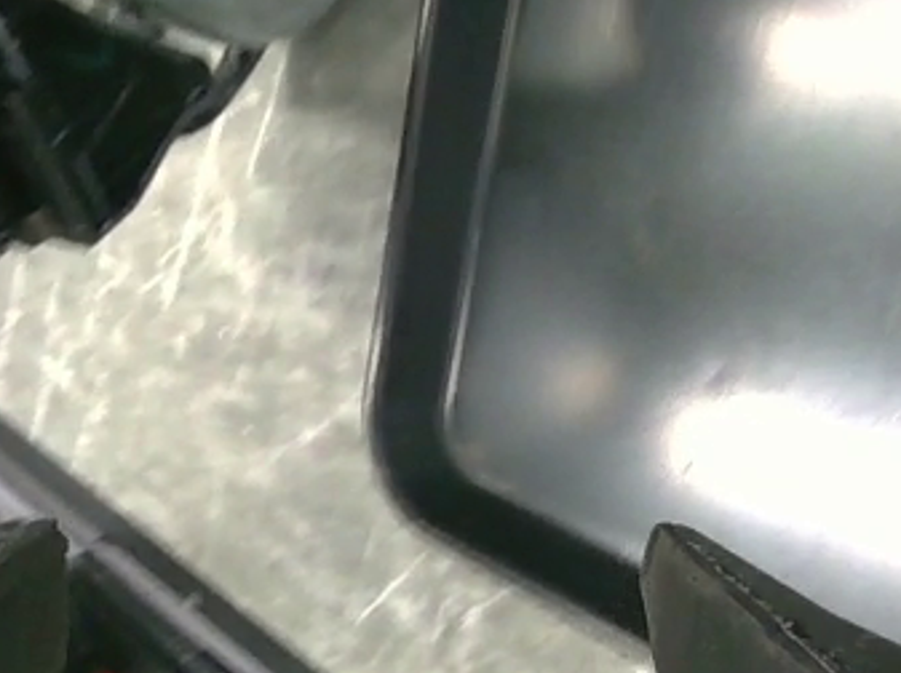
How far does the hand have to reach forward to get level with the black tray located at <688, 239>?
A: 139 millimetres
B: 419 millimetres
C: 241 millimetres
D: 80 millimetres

A: 139 millimetres

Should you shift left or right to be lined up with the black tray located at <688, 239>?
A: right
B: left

A: right

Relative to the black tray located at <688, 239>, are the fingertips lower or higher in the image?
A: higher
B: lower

B: lower

